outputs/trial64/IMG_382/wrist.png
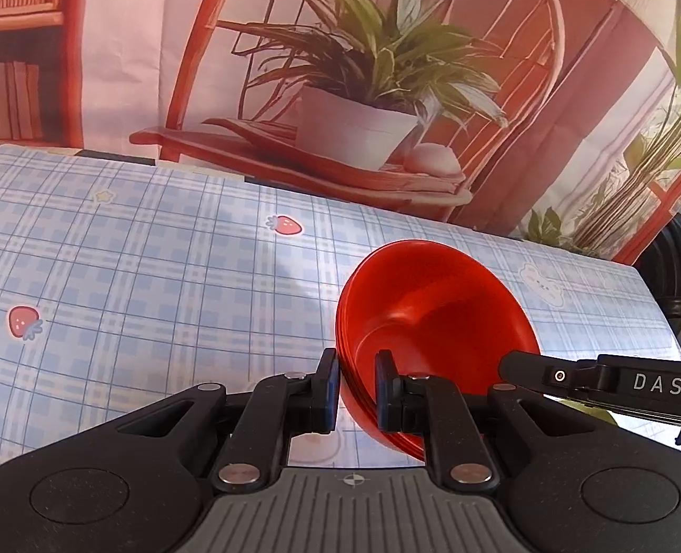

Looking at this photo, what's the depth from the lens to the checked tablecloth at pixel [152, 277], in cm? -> 26.6 centimetres
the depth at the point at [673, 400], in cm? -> 9.6 centimetres
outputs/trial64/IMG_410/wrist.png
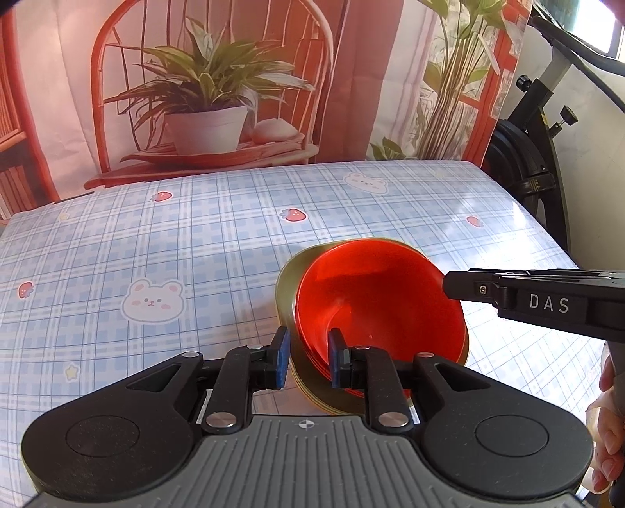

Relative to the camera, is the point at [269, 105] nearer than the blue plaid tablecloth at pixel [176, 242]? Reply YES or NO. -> NO
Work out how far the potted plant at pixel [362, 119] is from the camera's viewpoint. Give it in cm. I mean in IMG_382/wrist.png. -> 42.8 centimetres
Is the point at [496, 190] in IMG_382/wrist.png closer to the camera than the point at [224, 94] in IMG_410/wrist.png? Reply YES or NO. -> NO
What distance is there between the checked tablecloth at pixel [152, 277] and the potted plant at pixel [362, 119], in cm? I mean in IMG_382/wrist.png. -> 29.2 centimetres
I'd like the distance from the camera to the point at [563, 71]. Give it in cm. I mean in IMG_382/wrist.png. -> 38.3 centimetres
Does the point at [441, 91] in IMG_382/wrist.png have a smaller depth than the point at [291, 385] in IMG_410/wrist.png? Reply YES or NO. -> NO
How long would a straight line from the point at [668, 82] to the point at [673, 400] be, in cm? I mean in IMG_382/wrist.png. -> 57.2 centimetres
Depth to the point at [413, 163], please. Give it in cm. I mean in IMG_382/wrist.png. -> 49.4 centimetres
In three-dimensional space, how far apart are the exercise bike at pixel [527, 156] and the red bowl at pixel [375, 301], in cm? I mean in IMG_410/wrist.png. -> 79.4 centimetres
